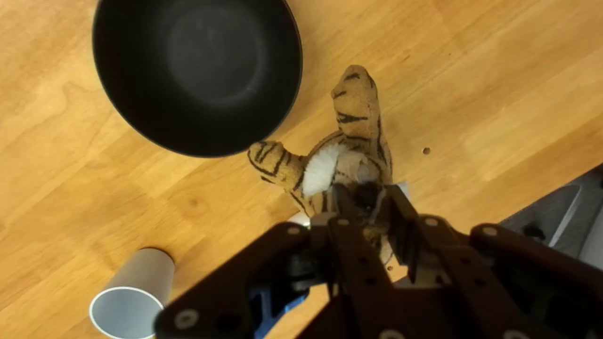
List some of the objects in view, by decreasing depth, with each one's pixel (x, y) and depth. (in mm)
1. gray cup: [127, 307], 408 mm
2. black bowl: [200, 78], 352 mm

